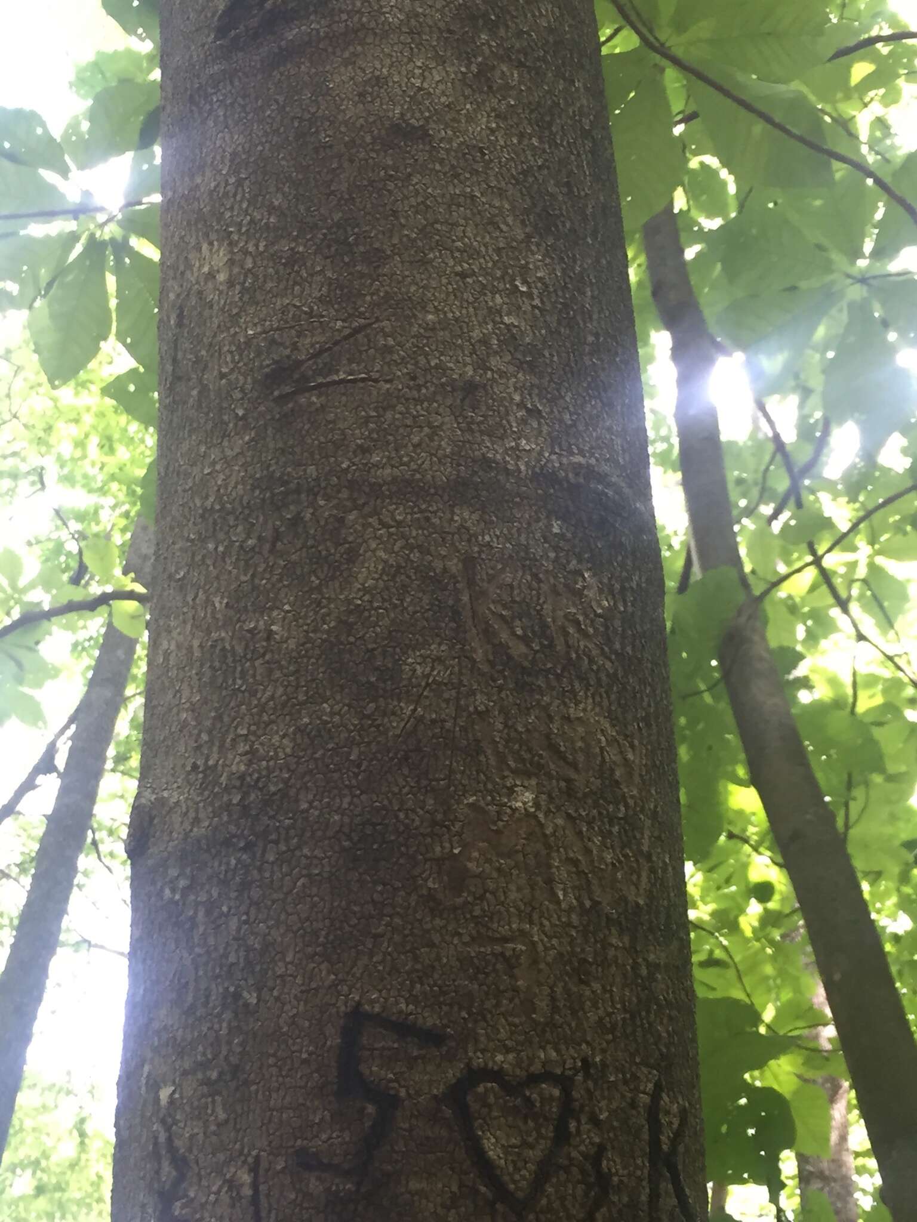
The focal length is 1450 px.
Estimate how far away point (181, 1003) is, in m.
0.86
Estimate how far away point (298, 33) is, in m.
1.07
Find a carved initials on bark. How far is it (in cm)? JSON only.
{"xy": [366, 1090], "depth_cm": 80.7}
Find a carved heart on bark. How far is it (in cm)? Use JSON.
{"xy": [513, 1129], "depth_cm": 80.7}
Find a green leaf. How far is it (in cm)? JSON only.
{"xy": [646, 153], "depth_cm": 157.4}
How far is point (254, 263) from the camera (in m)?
1.01
